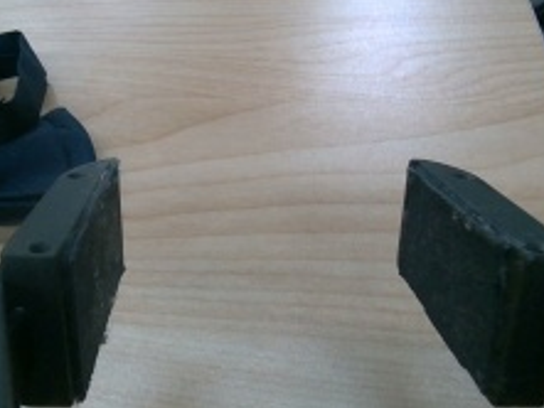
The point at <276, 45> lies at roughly 8 inches from the camera.
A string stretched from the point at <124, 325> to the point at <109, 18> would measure 6 inches.
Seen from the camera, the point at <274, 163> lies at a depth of 6 inches.
